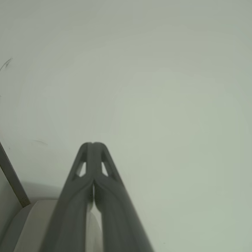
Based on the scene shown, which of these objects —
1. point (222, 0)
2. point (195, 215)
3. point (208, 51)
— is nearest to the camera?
point (222, 0)

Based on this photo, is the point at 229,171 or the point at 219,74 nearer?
the point at 219,74

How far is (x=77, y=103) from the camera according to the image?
1.964ft

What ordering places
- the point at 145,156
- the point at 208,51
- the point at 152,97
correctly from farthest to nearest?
the point at 145,156 > the point at 152,97 > the point at 208,51

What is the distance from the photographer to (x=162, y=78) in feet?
1.85

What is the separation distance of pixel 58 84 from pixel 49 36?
125 millimetres

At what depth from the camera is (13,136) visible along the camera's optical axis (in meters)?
0.66

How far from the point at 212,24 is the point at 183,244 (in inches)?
35.00

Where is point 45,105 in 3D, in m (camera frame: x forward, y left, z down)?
(0.600, 0.233, -0.059)

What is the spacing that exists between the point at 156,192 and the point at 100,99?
410mm

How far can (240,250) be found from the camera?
994mm

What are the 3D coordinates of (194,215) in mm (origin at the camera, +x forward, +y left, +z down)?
(863, -259, 341)

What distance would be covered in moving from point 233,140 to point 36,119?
58.8 centimetres

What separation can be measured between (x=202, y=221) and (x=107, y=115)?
1.956ft

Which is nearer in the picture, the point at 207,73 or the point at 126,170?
the point at 207,73

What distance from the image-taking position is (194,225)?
2.957ft

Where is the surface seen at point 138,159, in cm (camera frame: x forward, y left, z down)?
(71.3, -3.9, 11.0)

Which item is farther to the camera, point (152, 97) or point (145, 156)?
point (145, 156)

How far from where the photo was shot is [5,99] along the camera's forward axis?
58.7 cm

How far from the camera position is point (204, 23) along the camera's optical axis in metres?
0.50

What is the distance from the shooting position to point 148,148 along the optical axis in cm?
68.9

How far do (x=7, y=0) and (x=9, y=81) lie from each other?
20.7 centimetres

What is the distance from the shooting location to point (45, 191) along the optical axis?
2.644 ft
